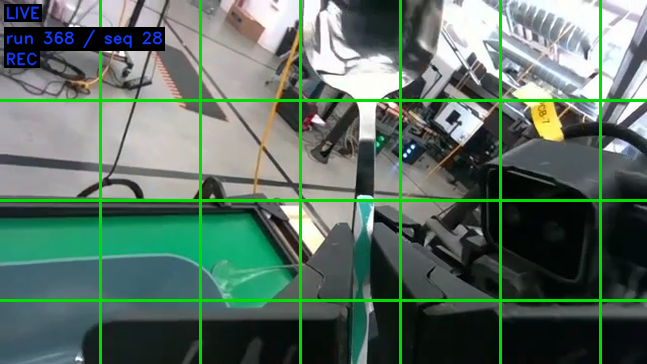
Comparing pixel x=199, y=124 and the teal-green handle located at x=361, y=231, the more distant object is pixel x=199, y=124.
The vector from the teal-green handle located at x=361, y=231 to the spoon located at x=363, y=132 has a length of 3.2cm.
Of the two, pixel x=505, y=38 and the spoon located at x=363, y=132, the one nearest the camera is the spoon located at x=363, y=132.
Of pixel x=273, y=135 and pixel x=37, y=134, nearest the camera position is pixel x=37, y=134.
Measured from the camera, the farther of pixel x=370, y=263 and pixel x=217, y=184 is pixel x=217, y=184.
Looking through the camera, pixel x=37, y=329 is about 27.3cm away.
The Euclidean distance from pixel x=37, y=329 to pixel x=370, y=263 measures 32.9cm.
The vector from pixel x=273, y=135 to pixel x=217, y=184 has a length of 293.0cm.
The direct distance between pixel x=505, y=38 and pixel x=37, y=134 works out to 528.0cm.
